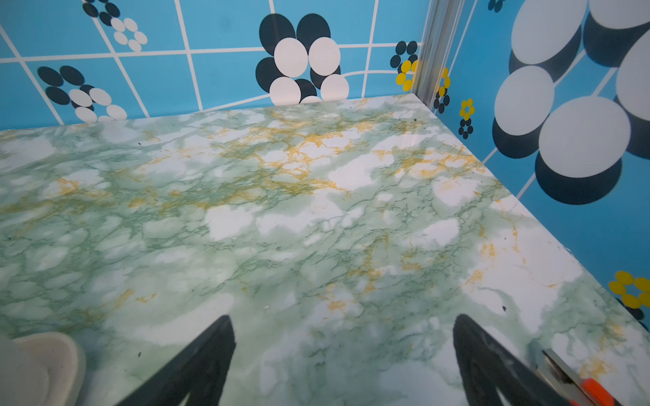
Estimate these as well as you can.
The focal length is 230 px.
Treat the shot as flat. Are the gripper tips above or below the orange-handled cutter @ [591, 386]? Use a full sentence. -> The gripper tips appear above the orange-handled cutter @ [591, 386] in the shot.
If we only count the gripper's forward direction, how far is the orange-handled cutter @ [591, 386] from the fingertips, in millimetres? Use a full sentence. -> Moving straight along its axis, the tool tip reaches the level of the orange-handled cutter @ [591, 386] after 10mm.
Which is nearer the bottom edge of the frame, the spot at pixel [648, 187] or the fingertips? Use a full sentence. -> The fingertips are closer to the bottom edge than the spot at pixel [648, 187].
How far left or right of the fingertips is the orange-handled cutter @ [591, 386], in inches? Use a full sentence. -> The left/right gap between the gripper fingers and the orange-handled cutter @ [591, 386] measures 5.9in to the right.
